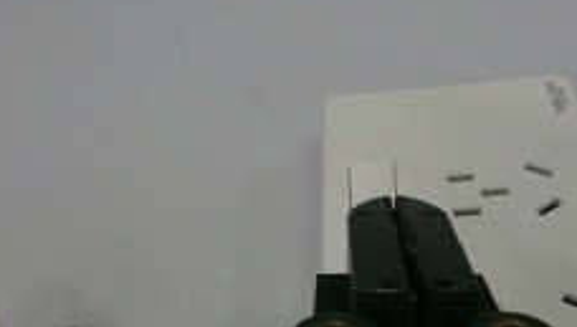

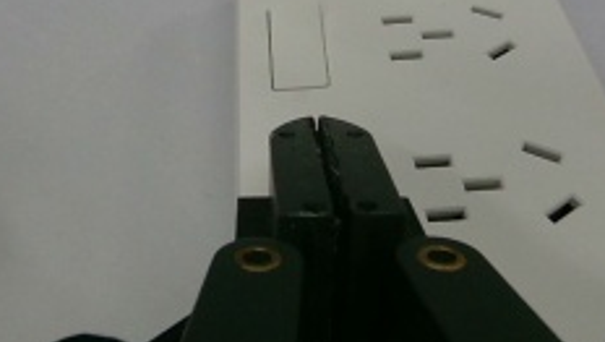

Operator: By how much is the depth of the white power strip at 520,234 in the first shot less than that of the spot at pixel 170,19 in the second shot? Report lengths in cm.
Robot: 4.0 centimeters
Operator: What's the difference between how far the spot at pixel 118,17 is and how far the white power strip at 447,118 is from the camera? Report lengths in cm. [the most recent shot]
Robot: 5.6 centimeters
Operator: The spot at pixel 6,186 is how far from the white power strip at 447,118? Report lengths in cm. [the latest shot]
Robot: 11.6 centimeters
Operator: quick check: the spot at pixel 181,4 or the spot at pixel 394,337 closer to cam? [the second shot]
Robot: The spot at pixel 394,337
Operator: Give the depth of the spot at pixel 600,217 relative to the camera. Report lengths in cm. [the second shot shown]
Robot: 11.5 centimeters
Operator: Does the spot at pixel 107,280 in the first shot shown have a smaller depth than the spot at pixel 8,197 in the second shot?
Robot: No
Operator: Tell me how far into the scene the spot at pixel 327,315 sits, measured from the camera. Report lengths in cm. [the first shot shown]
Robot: 7.2 centimeters
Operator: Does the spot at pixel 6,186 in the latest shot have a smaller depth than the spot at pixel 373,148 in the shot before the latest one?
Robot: Yes
